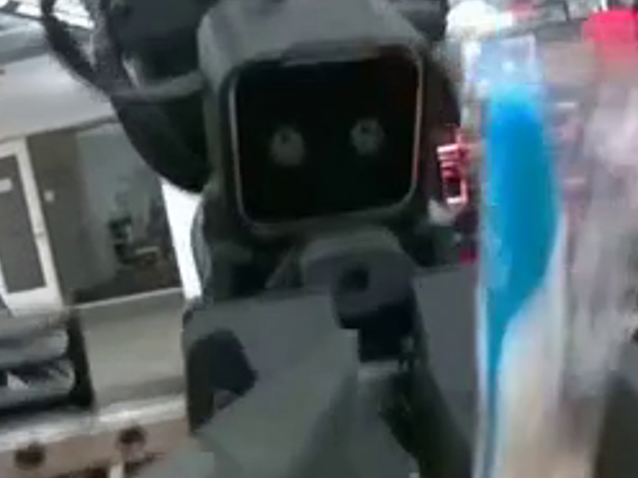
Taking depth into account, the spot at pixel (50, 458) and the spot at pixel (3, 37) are 489.9 centimeters apart.
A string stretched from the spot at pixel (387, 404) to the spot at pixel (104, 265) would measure 458.7 centimeters.
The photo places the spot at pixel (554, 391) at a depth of 8.9 centimeters.
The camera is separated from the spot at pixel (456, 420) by 15.1 centimeters.
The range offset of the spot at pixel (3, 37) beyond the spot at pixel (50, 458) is 446.6 centimeters.
